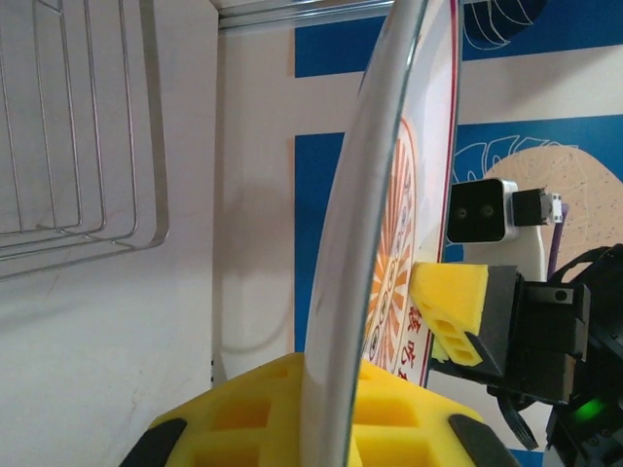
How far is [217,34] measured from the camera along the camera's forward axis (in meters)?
0.687

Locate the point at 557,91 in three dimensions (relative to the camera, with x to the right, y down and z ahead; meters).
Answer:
(0.400, -0.230, 0.619)

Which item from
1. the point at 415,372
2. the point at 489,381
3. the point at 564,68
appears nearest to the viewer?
the point at 415,372

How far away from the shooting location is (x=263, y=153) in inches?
28.70

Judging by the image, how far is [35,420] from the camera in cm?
33.9

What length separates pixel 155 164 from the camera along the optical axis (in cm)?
51.0

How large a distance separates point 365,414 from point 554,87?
0.725 m

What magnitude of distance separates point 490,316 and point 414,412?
0.135 metres

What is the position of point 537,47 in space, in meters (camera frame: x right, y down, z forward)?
(0.373, -0.307, 0.626)

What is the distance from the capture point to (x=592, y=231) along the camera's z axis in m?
0.603

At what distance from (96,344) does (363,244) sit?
443 mm

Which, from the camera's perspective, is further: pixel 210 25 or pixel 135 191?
pixel 210 25

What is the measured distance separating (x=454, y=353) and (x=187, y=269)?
18.44 inches

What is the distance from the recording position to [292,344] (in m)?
0.705

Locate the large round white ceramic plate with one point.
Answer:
(389,195)

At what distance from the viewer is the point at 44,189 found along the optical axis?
34.8cm

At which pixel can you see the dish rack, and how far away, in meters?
[79,146], 0.388 meters

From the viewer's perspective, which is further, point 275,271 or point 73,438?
point 275,271

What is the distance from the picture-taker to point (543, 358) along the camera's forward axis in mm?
194
